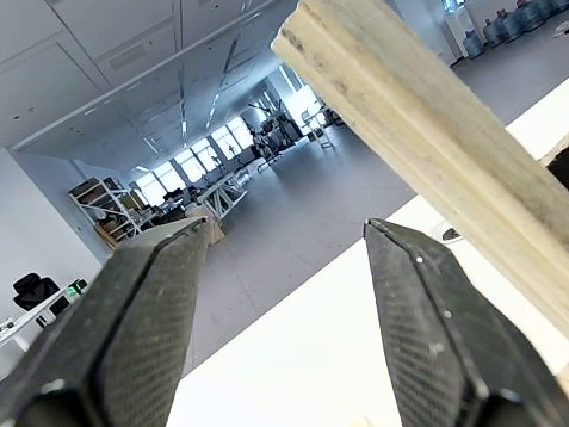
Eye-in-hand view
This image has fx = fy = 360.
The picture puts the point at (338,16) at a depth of 4.1 inches.
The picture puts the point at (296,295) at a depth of 19.3 inches.
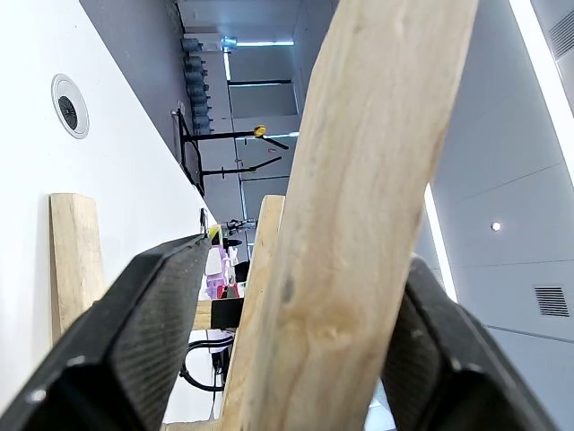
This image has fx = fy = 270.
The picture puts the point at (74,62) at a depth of 11.4 inches.
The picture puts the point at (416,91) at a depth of 2.2 inches.
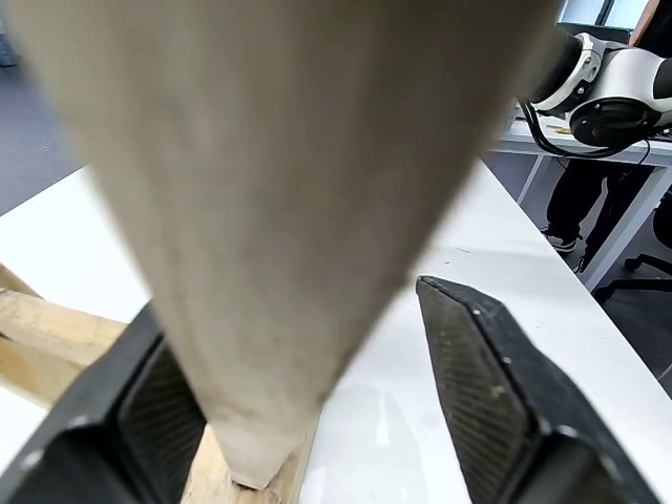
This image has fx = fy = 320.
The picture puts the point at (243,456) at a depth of 3.6 inches.
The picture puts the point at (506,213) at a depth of 18.9 inches.
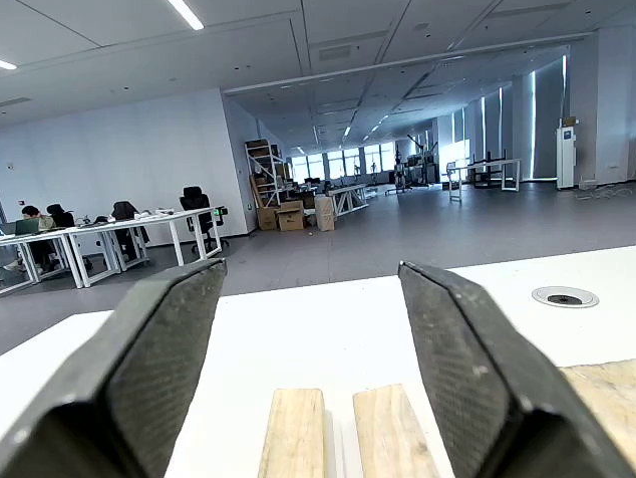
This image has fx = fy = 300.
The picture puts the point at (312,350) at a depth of 11.7 inches.
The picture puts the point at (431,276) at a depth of 2.9 inches.
